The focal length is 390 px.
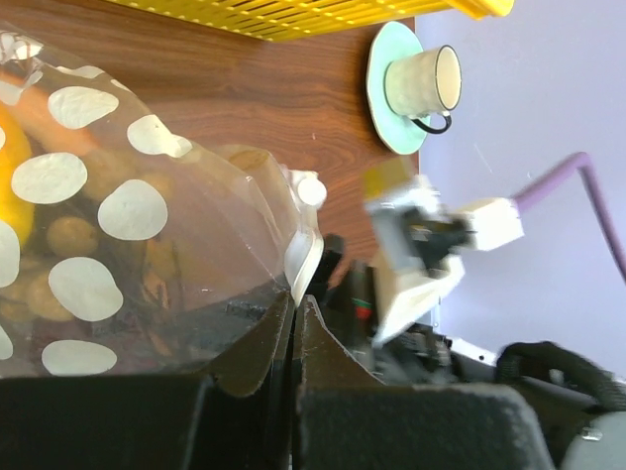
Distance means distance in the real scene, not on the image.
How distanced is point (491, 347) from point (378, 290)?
2.129 feet

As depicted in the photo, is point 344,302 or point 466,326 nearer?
point 344,302

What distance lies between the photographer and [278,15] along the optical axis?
1.064 ft

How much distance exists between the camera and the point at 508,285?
68.4 centimetres

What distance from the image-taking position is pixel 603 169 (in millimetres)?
559

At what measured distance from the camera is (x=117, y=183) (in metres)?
0.220

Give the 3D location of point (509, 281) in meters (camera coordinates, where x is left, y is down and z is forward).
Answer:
(-0.352, 0.083, 0.682)

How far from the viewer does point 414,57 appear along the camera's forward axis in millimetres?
563

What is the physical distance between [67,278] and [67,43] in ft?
0.624

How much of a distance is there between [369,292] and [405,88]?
0.460m

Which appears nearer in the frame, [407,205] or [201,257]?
[407,205]

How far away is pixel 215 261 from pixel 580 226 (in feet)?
1.987

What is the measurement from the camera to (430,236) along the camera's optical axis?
151 mm

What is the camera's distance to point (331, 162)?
0.521 m

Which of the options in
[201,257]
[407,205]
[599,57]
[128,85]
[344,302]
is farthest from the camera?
[599,57]

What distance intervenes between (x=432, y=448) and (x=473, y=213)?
122 millimetres

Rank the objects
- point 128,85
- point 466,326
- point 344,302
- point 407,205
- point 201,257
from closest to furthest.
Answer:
1. point 407,205
2. point 344,302
3. point 201,257
4. point 128,85
5. point 466,326

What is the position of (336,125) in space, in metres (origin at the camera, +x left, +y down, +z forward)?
(-0.032, -0.148, 0.523)

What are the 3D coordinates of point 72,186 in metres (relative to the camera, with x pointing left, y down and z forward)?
(0.136, -0.027, 0.219)

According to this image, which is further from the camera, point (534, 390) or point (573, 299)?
point (573, 299)

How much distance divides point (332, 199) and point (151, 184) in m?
0.328

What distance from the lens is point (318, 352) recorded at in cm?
9.2

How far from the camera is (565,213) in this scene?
603 millimetres
